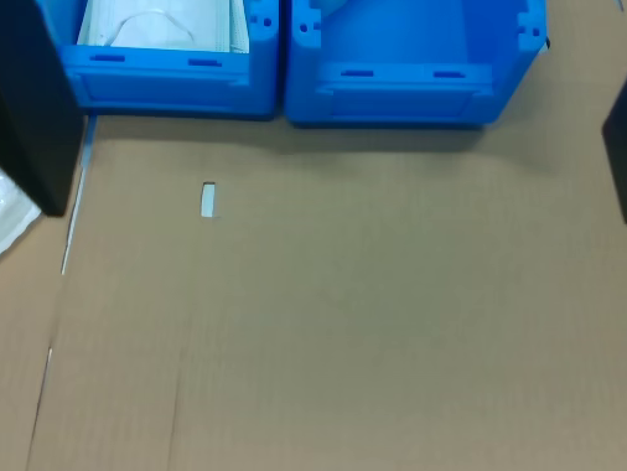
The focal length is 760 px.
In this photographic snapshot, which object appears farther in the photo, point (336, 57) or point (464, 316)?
point (336, 57)

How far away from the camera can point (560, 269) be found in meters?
0.495

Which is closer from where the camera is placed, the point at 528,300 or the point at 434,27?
the point at 528,300

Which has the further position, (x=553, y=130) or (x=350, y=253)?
(x=553, y=130)

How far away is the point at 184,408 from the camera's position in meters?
0.431

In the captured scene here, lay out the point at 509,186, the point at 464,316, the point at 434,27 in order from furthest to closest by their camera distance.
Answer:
the point at 434,27 → the point at 509,186 → the point at 464,316

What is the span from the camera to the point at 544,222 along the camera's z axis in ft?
1.683

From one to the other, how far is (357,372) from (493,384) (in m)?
0.080

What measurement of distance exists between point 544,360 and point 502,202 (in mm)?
112

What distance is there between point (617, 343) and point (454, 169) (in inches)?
6.05

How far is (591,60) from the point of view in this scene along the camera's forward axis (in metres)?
0.592

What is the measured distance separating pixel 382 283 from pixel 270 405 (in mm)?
104

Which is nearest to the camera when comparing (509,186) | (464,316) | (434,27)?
(464,316)

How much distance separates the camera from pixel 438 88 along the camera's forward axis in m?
0.491

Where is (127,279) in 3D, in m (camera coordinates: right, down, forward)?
(-0.113, 0.027, 0.468)

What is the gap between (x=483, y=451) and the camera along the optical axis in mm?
433

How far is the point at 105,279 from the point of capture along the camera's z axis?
467 mm

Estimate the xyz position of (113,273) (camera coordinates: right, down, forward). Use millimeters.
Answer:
(-122, 23, 470)

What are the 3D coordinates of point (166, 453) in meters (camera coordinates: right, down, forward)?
(-0.079, 0.117, 0.419)

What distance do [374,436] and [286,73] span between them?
8.93 inches

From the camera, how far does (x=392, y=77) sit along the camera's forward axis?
489 millimetres

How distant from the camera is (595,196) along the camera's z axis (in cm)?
52.7

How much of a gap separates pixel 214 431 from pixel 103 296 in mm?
107
